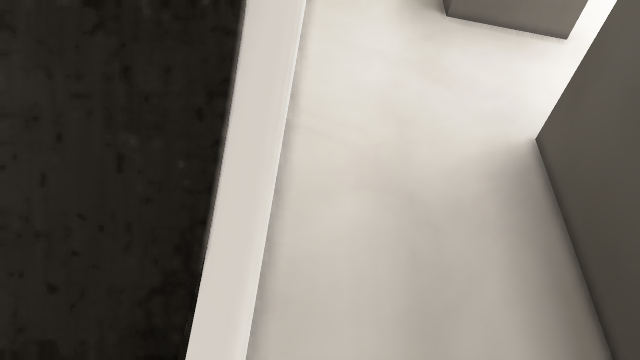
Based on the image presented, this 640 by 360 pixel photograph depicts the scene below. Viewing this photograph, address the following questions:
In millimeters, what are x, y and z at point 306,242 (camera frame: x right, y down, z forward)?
(-30, 139, 1212)

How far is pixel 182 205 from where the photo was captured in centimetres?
75.2

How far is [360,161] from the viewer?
4.715 ft

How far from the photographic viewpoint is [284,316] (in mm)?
1070

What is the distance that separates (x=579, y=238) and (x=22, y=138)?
4.354 feet

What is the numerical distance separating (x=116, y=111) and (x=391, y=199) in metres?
1.02

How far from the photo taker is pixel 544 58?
203.1 centimetres

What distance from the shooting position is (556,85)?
190.3 centimetres

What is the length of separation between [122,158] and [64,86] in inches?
5.39

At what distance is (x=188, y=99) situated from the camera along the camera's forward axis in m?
0.67

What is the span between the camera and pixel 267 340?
102.8 cm

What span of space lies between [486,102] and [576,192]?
1.579 ft

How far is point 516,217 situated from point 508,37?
0.99 meters

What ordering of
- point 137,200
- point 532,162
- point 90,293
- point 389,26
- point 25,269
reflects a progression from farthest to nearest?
point 389,26
point 532,162
point 137,200
point 90,293
point 25,269

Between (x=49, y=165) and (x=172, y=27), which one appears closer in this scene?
(x=49, y=165)

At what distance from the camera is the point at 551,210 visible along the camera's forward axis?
143.1cm

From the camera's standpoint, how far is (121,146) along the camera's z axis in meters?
0.42

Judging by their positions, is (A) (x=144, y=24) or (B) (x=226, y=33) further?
(B) (x=226, y=33)

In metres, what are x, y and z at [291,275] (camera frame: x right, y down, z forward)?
(-0.060, 0.200, 1.142)

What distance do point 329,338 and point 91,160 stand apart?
0.78m

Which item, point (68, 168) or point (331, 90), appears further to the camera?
point (331, 90)

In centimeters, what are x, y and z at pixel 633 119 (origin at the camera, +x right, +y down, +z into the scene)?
(68.8, -13.3, 119.5)

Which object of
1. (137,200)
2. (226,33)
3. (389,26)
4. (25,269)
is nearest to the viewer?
(25,269)
